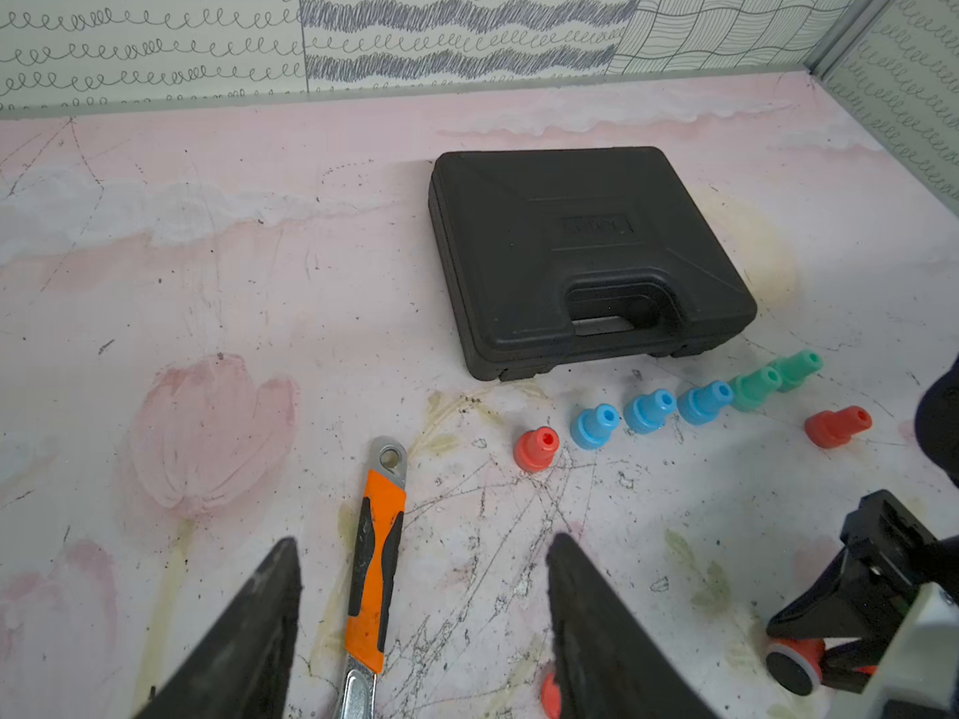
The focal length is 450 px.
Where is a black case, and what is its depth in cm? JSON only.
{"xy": [576, 250], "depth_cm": 35.4}
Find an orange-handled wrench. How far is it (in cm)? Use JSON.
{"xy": [377, 578], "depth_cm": 27.2}
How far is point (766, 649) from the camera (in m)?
0.292
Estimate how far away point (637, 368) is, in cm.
38.6
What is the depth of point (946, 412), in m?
0.197
